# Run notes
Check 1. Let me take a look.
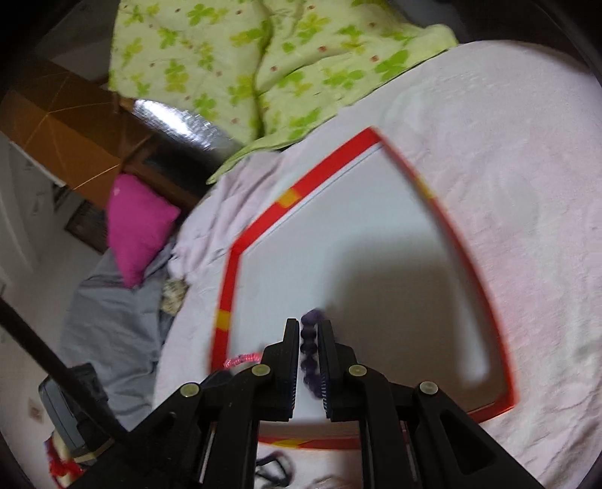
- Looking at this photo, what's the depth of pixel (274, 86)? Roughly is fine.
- 21 inches
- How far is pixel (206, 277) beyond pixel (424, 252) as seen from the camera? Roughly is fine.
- 15 inches
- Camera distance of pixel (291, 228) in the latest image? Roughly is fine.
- 11 inches
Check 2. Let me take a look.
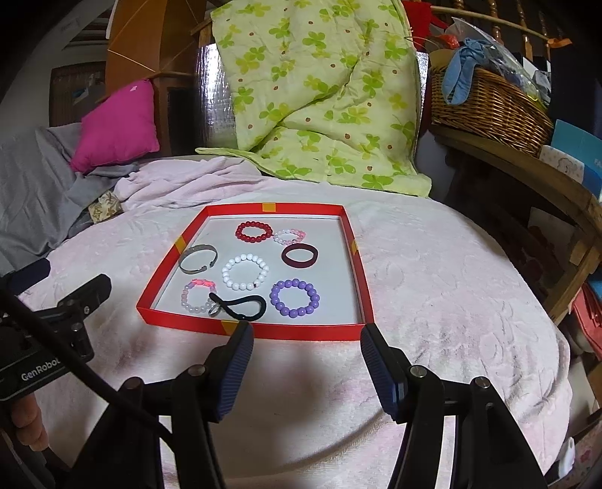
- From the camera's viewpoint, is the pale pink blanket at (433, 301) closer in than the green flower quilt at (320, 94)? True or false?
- True
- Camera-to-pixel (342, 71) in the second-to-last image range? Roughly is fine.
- 17 inches
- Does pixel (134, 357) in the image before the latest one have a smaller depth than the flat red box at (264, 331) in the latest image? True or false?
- False
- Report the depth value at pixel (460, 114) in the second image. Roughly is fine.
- 18 inches
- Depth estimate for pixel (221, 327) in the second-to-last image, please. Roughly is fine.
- 11 inches
